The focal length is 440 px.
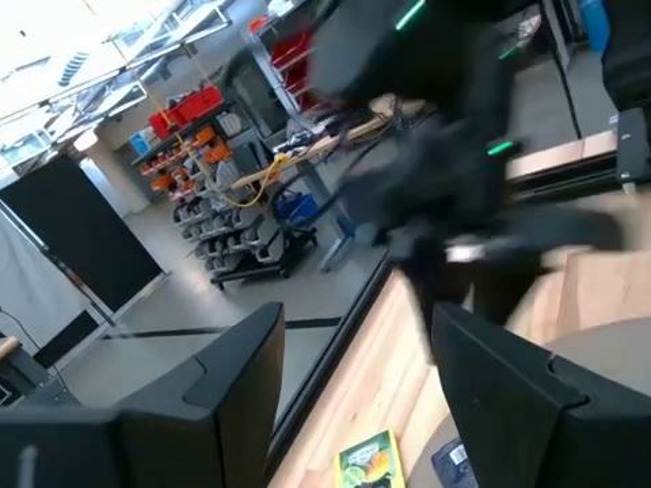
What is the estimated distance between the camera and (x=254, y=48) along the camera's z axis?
5.200 m

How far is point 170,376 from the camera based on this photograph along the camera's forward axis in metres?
0.068

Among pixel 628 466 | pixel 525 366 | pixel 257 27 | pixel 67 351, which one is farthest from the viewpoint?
pixel 257 27

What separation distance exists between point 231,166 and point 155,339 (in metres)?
1.659

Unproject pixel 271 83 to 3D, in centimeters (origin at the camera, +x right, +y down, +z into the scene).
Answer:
(-64.7, -193.8, 529.7)

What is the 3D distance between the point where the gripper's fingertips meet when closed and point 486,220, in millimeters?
146

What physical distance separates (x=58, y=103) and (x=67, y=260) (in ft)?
6.054

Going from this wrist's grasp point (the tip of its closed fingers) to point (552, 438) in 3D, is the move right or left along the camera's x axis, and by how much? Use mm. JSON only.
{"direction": "right", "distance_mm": 22}

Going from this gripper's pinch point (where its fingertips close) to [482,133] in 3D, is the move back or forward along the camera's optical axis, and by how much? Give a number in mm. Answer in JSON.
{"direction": "forward", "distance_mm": 124}

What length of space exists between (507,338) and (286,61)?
535.2cm

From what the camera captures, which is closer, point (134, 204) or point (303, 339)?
point (303, 339)

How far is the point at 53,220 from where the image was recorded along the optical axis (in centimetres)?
405.8

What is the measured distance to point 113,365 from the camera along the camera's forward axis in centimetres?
358.7

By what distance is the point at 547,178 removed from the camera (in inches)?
24.39

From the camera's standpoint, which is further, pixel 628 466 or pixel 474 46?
pixel 474 46

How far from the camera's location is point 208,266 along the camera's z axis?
359.7 cm

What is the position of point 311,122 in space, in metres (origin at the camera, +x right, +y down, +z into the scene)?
(-0.090, -0.758, 2.749)

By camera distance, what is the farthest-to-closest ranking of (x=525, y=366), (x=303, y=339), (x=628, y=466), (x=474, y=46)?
(x=303, y=339), (x=474, y=46), (x=525, y=366), (x=628, y=466)

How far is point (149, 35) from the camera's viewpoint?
195.54 inches

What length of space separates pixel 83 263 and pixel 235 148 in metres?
2.409

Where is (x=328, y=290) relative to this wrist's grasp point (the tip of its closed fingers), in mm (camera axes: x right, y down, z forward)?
(11, 261, 2533)

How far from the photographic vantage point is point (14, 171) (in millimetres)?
4440

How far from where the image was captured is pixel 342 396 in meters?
0.494

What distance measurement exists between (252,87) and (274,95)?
278 millimetres

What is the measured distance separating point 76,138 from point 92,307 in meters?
1.924

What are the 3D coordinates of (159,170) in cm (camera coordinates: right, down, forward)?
(-124.8, -55.5, 328.1)

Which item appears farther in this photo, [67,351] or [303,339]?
[67,351]
